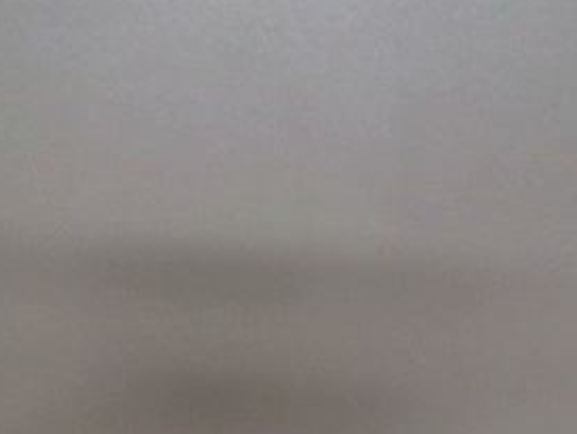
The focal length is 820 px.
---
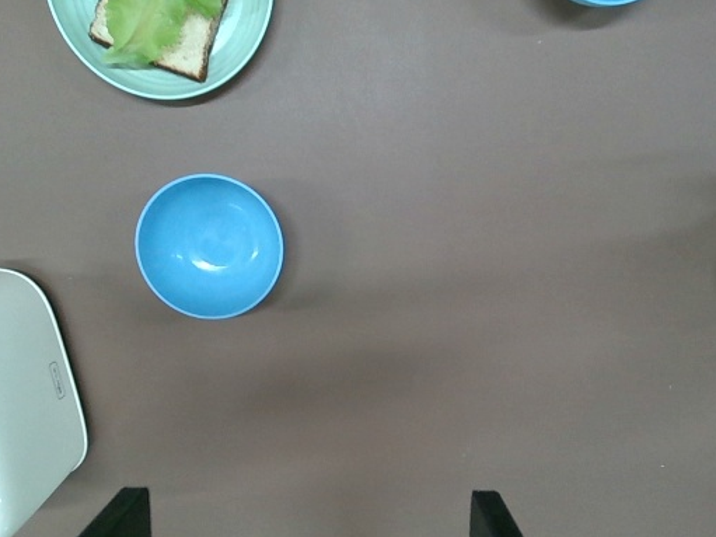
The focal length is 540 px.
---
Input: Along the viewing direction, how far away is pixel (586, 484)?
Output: about 621 millimetres
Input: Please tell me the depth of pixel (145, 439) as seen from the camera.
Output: about 583 millimetres
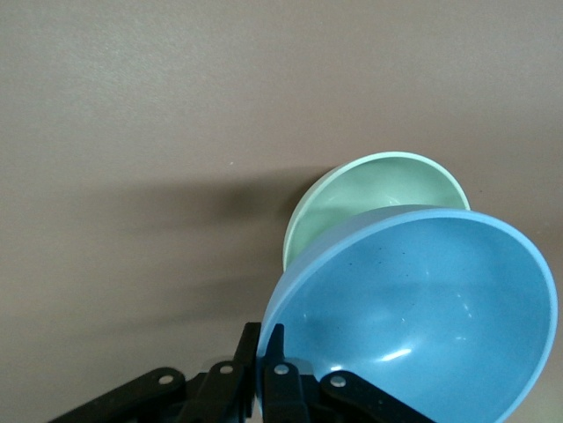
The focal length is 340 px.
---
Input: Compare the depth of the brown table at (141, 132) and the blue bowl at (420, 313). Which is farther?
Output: the brown table
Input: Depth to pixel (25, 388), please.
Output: about 233 millimetres
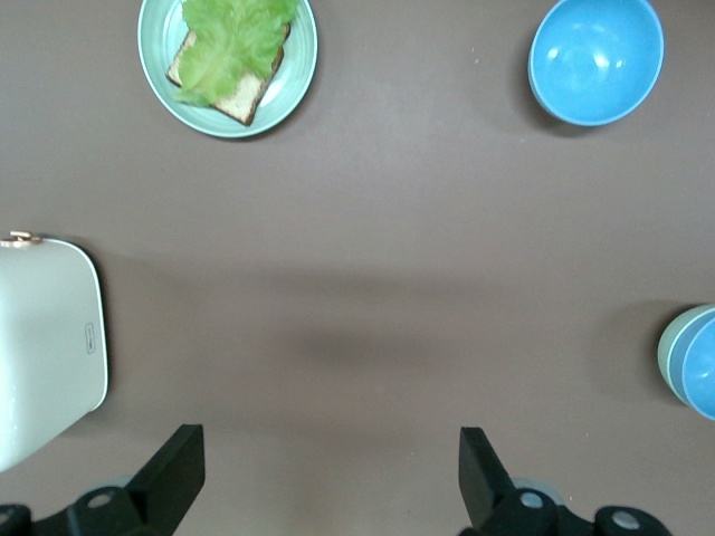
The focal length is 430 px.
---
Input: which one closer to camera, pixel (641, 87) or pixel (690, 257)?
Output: pixel (641, 87)
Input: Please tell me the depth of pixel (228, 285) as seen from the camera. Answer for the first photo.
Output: about 528 millimetres
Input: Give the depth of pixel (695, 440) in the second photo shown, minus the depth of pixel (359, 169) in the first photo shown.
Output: 100 millimetres
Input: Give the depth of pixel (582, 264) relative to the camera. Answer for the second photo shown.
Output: about 573 millimetres
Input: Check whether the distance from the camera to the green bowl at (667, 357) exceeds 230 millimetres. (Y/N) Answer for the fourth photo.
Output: Y
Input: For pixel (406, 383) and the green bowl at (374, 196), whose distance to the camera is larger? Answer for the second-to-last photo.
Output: the green bowl at (374, 196)
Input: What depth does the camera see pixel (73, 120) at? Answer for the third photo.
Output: about 202 millimetres
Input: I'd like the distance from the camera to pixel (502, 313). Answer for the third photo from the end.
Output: about 578 millimetres
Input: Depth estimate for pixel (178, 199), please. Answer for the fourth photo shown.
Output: about 531 millimetres
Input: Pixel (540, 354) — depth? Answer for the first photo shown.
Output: about 537 millimetres
